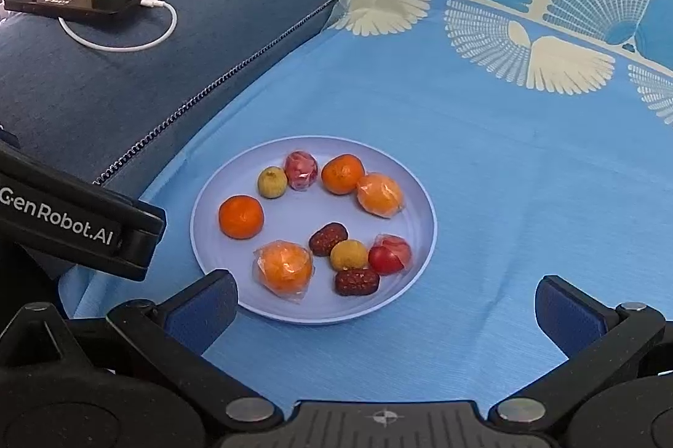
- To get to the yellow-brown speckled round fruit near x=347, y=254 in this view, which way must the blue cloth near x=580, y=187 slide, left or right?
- Left
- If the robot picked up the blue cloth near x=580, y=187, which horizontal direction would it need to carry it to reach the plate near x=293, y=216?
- Left
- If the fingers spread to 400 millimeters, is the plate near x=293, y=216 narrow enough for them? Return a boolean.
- True
